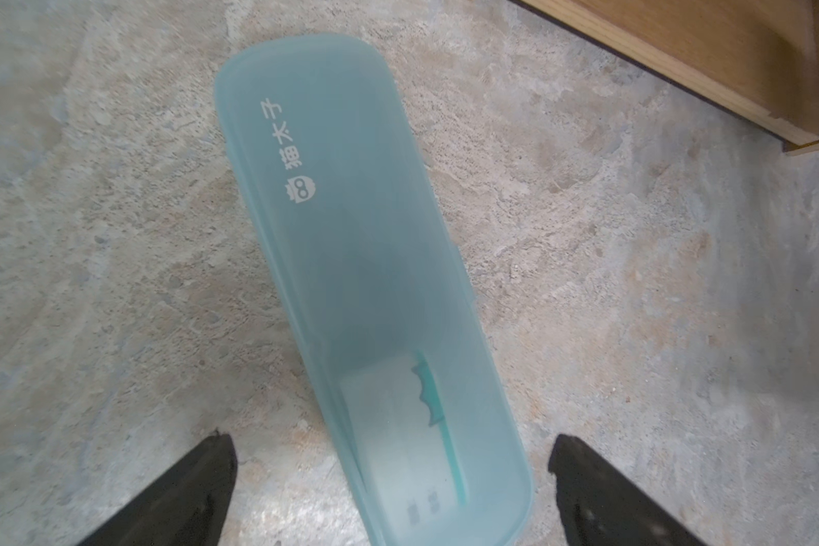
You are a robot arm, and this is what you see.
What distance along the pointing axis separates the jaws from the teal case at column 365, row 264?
6.0 centimeters

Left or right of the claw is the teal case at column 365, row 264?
Left

